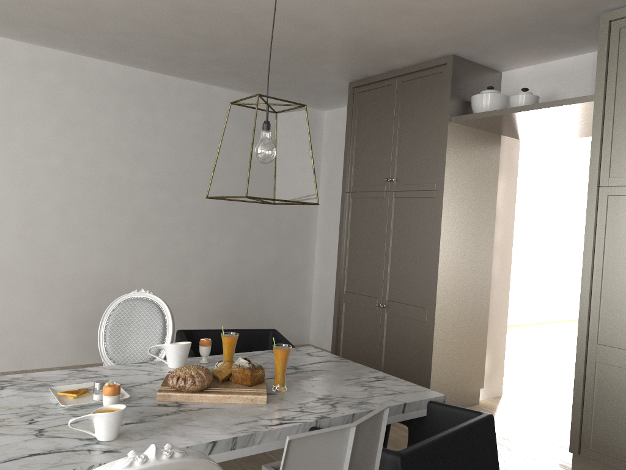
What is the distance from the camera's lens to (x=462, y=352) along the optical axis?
3.74m

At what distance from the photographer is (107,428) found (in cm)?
143

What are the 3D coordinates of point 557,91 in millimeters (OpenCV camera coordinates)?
(1582, -929, 3513)

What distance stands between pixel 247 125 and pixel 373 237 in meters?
1.72

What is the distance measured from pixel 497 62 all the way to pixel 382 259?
157 centimetres

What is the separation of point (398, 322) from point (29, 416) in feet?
8.84

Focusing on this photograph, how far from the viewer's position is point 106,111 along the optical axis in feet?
13.9

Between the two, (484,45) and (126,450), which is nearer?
(126,450)

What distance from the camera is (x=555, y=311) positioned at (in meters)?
8.31

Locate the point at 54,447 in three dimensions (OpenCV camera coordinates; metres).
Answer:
(-0.66, 0.54, 1.38)

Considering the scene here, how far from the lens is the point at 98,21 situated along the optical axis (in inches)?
132

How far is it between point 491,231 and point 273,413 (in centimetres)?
262

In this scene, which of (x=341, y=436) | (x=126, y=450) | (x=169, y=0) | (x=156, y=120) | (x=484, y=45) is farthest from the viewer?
(x=156, y=120)

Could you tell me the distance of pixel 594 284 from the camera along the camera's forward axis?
2.76 metres

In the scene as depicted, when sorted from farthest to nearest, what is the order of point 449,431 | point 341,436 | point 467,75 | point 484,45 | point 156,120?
point 156,120 > point 467,75 > point 484,45 > point 449,431 > point 341,436

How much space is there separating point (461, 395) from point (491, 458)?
2.04 metres

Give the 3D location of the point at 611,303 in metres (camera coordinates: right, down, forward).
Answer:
(1.48, 0.34, 2.70)

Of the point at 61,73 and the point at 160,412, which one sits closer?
the point at 160,412

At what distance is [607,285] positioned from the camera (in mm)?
2714

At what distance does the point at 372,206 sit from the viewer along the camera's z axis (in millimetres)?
4129

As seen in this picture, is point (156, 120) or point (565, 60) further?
point (156, 120)

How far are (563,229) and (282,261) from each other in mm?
5165

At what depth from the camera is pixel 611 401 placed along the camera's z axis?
268cm
